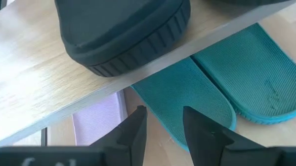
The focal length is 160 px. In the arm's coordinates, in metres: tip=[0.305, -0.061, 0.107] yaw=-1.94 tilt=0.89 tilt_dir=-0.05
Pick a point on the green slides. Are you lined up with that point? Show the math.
Green slides: pixel (226, 93)
Where the gripper would land if lowered straight down: (191, 138)
Offset right in the picture: about 0.049 m
Offset up in the picture: about 0.051 m
Picture right, in the arm's axes = (cos(yaw), sin(yaw)) = (cos(-1.94), sin(-1.94)) = (-0.361, -0.933)
Picture up, in the arm's axes = (-sin(yaw), cos(yaw)) = (0.933, -0.361)
Move = offset right * picture right + offset up * picture up = 0.049 * (-0.361, -0.933) + 0.051 * (0.933, -0.361) = (0.030, -0.064) m
Target = tip + move = (0.305, -0.061) + (0.030, -0.064) = (0.335, -0.125) m
Length of the move = sqrt(0.030^2 + (-0.064)^2) = 0.071 m
Lined up (within 0.02 m)? 0.071 >= 0.02, so no
